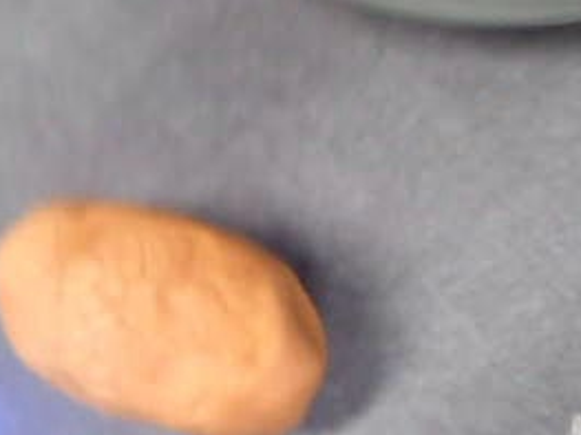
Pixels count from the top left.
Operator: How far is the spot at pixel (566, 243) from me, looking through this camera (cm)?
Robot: 28.4
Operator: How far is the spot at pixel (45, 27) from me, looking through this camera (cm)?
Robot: 32.3
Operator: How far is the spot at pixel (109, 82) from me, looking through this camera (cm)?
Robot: 31.5
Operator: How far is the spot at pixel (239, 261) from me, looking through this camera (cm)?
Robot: 24.3
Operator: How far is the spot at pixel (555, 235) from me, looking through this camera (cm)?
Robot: 28.5
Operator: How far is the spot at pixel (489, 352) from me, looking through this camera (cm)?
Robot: 27.9
